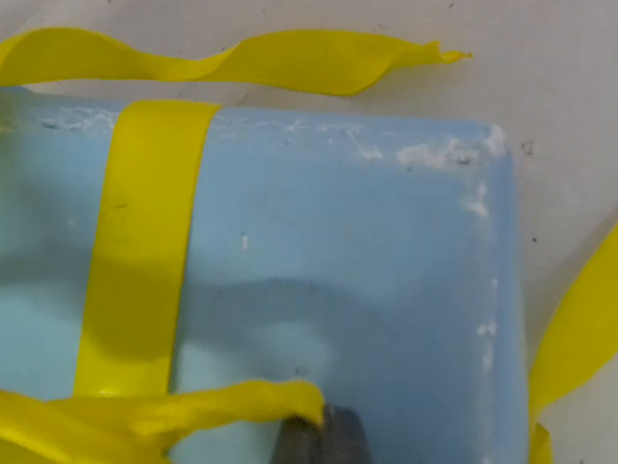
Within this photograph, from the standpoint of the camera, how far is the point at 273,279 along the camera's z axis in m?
0.108

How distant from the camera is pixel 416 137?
0.339 ft

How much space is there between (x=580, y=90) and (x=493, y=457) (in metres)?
0.108

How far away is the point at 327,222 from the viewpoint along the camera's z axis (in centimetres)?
10.6

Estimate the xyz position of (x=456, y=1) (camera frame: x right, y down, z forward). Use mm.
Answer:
(46, -67, 175)

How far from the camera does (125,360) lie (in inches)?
4.47

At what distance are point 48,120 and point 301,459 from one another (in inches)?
3.04

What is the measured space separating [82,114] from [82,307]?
34 mm

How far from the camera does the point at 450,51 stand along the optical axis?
0.176 meters

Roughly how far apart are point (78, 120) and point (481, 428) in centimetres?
8.9

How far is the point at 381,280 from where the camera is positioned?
0.104 m

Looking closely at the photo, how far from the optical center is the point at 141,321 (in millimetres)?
113

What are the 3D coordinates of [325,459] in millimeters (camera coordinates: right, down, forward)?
(2, 27, 88)

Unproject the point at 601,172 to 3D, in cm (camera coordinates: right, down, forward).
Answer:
(8.2, -1.7, 16.6)

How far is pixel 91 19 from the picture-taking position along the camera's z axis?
0.688ft

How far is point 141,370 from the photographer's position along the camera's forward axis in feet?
0.370
